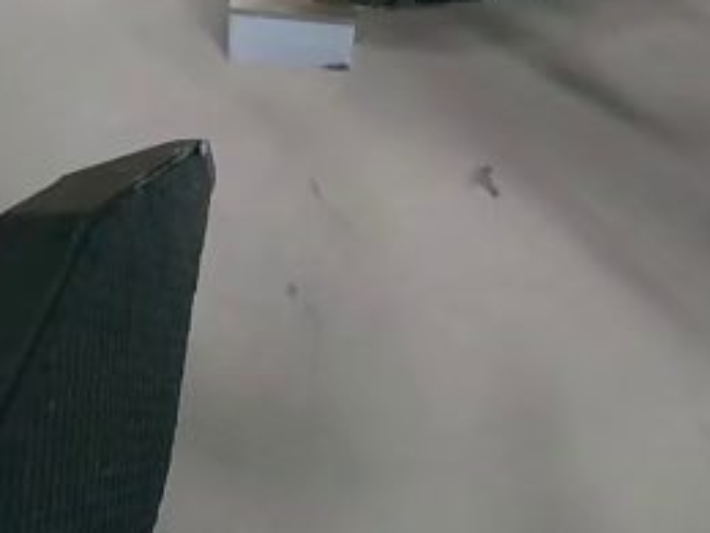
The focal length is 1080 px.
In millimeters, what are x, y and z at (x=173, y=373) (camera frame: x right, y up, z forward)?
(-15, -9, 95)

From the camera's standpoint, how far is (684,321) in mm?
223

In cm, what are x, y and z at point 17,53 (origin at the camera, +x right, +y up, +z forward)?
(-7.4, 4.7, 24.3)

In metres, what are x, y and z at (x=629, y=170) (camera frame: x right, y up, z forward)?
(0.062, 0.022, 0.241)

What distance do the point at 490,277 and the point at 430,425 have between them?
0.04 meters

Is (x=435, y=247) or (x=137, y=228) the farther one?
(x=435, y=247)

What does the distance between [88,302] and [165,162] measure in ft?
0.07

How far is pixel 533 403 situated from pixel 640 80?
0.298ft

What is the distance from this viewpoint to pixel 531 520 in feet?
0.65

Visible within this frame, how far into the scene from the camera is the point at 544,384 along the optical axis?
0.697 ft

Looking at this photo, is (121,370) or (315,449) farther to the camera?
(315,449)

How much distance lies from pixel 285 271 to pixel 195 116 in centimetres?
4.4

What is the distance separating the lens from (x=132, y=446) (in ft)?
0.28

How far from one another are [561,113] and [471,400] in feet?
0.25

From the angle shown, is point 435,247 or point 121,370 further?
point 435,247

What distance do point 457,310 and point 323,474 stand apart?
43 millimetres

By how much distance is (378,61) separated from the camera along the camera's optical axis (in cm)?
25.1

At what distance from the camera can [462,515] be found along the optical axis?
0.647 ft

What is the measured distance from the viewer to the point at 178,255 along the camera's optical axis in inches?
3.79

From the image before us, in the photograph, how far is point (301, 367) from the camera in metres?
0.21

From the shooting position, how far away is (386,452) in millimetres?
202
